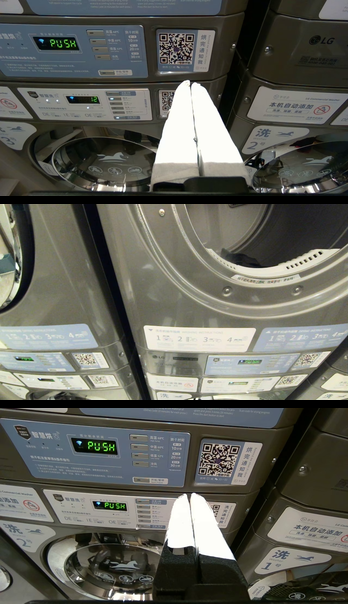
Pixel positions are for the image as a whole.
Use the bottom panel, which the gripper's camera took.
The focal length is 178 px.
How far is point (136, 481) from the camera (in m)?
0.331
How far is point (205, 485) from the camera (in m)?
0.347
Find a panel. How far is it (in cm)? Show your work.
Position in the image: (95, 451)
Edge pixels: (16, 448), (186, 461)
Size in pixels = √((186 - 16)² + (461 - 448)²) = 170 px
True size ≈ 28.3 cm
Depth = focal length · true size / size in pixels = 178 · 28.3 / 170 = 29.6 cm
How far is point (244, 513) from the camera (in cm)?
42.9
